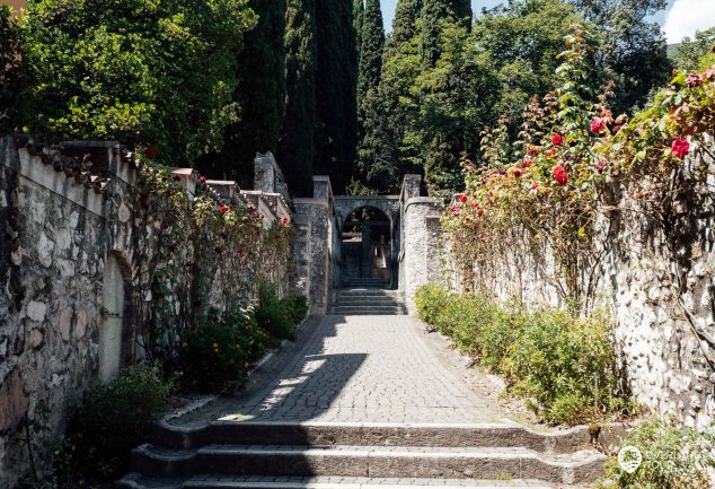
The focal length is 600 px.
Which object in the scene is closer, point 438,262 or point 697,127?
point 697,127

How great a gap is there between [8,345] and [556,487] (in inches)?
148

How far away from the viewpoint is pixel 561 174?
5.50 m

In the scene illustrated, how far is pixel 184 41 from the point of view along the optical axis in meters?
12.3

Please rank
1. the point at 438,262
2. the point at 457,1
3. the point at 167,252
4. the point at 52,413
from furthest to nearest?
the point at 457,1, the point at 438,262, the point at 167,252, the point at 52,413

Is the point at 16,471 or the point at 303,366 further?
the point at 303,366

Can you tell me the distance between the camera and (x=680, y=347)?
4.02m

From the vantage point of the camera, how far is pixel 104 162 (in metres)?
5.05

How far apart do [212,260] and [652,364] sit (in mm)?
5320

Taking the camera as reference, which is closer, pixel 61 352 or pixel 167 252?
pixel 61 352

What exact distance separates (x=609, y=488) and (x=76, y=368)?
392cm

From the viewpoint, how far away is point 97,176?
4.92 metres

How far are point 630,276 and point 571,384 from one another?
100cm

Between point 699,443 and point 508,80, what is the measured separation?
1961 cm

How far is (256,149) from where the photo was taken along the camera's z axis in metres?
19.0

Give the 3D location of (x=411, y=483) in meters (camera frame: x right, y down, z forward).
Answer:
(0.39, 1.75, 4.40)

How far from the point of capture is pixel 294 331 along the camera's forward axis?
37.6 ft

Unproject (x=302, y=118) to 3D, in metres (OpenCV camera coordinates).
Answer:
(-2.23, -5.15, 24.47)

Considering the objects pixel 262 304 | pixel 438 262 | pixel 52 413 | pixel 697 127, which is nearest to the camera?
pixel 697 127

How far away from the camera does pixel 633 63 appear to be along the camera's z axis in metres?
27.0

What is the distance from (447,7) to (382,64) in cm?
785

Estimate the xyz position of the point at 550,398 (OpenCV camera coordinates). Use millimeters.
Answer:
(1641, 1301, 5094)

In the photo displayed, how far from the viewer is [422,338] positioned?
11.6 metres
